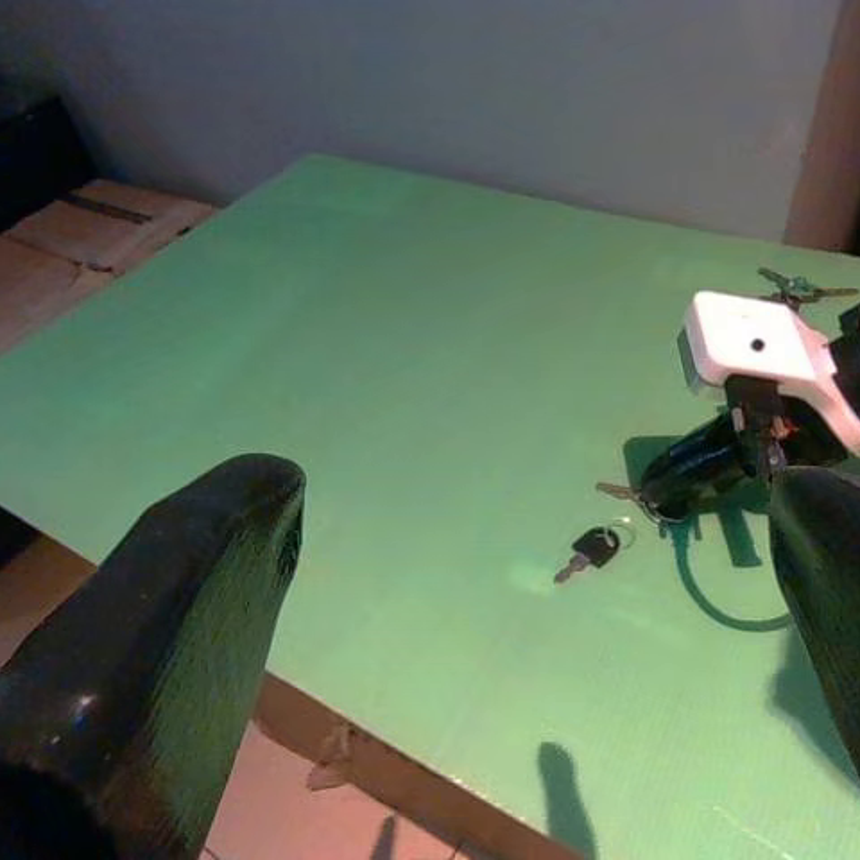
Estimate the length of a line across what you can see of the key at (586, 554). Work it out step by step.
True span ≈ 4.3 cm
Endpoints: (554, 581), (614, 532)
Span in the image = √((614 - 554)² + (581 - 532)²) = 77 px
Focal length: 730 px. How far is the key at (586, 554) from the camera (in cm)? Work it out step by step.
Depth = focal length × true span / span in the image = 730 × 4.3 / 77 = 40.8 cm
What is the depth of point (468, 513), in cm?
41.1
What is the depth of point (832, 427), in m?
0.314
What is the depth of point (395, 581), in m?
0.383
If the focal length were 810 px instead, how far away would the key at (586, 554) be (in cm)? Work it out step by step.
Depth = focal length × true span / span in the image = 810 × 4.3 / 77 = 45.2 cm
